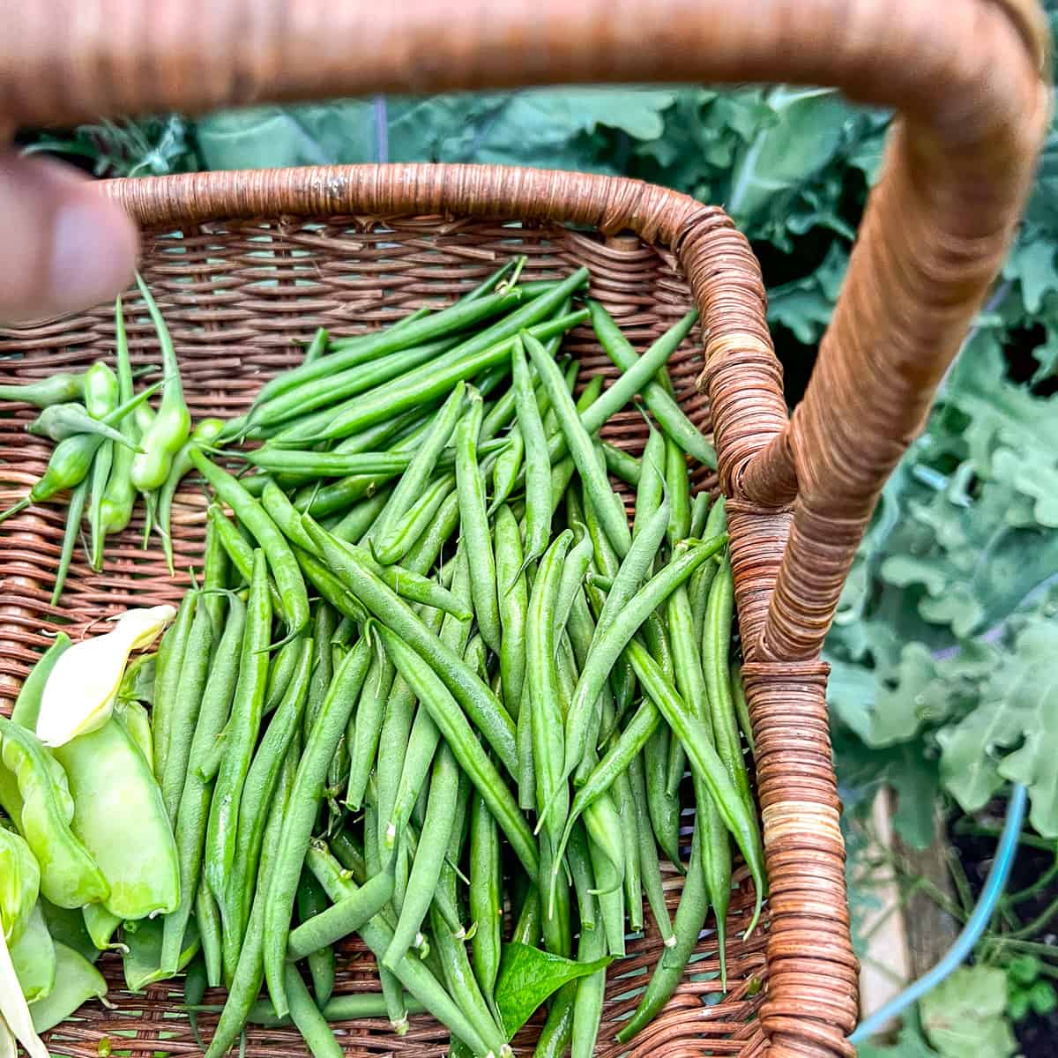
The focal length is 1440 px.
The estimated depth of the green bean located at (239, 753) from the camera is 43.4 centimeters.
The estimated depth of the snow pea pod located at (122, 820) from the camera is 43.1 centimeters.
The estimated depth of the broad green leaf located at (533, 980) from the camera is 40.9 centimeters.
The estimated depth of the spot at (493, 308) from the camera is 54.0 centimeters.
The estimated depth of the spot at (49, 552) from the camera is 53.0 centimeters.
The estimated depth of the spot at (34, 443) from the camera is 54.7 centimeters.
